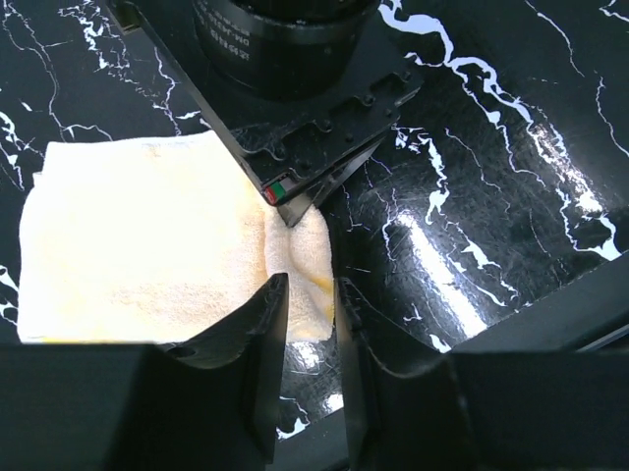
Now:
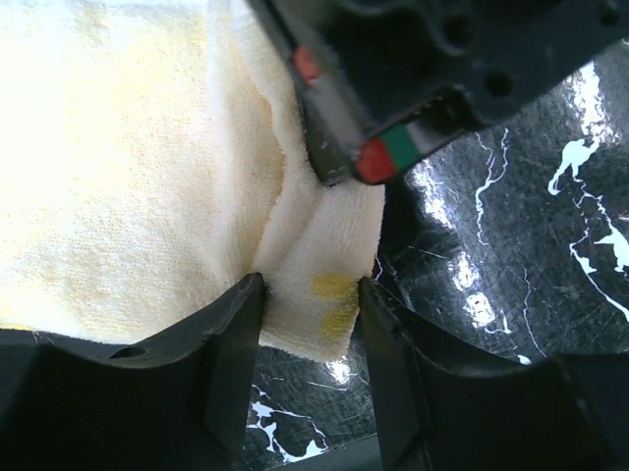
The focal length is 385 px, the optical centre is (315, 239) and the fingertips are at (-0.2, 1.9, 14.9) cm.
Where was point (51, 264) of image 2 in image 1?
[127, 295]
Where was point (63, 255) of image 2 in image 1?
[134, 289]
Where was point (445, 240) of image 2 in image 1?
[368, 260]
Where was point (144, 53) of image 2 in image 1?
[184, 166]
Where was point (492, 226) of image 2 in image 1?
[396, 248]
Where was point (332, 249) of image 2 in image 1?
[307, 263]
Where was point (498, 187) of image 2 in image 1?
[395, 224]
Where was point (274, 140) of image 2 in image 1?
[257, 204]
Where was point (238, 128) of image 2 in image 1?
[235, 200]
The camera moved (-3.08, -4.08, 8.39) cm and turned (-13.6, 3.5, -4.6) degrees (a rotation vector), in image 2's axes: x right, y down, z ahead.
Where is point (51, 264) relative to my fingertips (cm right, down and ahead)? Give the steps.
Match in image 1: (127, 295)
Lens distortion: small
With the camera's turn undone = (127, 295) rotated by (13.6, -3.5, 4.6) degrees = (97, 187)
Disparity in y = 187 - 264 = -77 px
Pixels from centre = 187 - 239 = -52 px
Depth = (focal length · move down - pixels from centre · move ahead) / disparity = (385 · (-4.08) - (-52) · 8.39) / (-77) = (-1570.8 - (-436.28)) / (-77) = -1134.52 / (-77) = 14.7 cm
Right of the camera = (x - centre x) · depth / focal length = (51 - 315) · 14.7 / 385 = -10.1 cm
Down from the camera = (y - centre y) · depth / focal length = (264 - 239) · 14.7 / 385 = 1.0 cm
From the fingertips = (right, down, depth) - fingertips = (-10.1, 1.0, 14.7) - (-0.2, 1.9, 14.9) = (-9.9, -0.9, -0.2) cm
Would closing now pinch that exact spot? no
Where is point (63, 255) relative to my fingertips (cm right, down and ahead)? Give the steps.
Match in image 1: (134, 289)
Lens distortion: small
With the camera's turn undone = (134, 289) rotated by (13.6, -3.5, 4.6) degrees = (104, 181)
Disparity in y = 181 - 255 = -74 px
Pixels from centre = 181 - 239 = -58 px
Depth = (focal length · move down - pixels from centre · move ahead) / disparity = (385 · (-4.08) - (-58) · 8.39) / (-74) = (-1570.8 - (-486.62)) / (-74) = -1084.18 / (-74) = 14.7 cm
Right of the camera = (x - centre x) · depth / focal length = (63 - 315) · 14.7 / 385 = -9.6 cm
Down from the camera = (y - centre y) · depth / focal length = (255 - 239) · 14.7 / 385 = 0.6 cm
From the fingertips = (right, down, depth) - fingertips = (-9.6, 0.6, 14.7) - (-0.2, 1.9, 14.9) = (-9.4, -1.3, -0.2) cm
Would closing now pinch that exact spot? no
